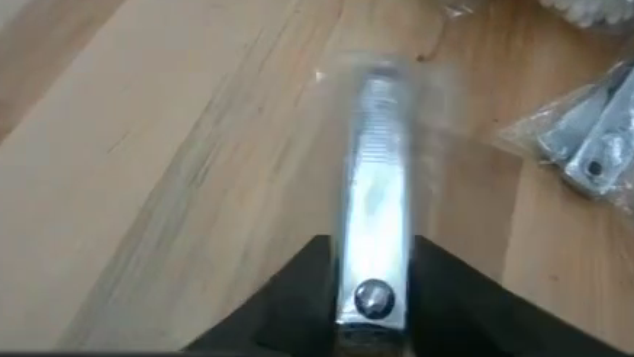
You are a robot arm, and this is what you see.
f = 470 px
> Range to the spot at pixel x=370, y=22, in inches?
Approx. 5.7 inches.
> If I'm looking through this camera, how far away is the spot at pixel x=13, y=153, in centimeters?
Approx. 11.8 centimeters.
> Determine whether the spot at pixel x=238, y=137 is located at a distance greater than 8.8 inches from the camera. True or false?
False.
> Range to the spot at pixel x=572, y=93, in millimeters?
Approx. 134 millimeters.
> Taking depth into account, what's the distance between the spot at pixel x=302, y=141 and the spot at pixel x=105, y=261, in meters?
Approx. 0.055 meters.
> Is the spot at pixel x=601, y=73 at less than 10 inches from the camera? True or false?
True.
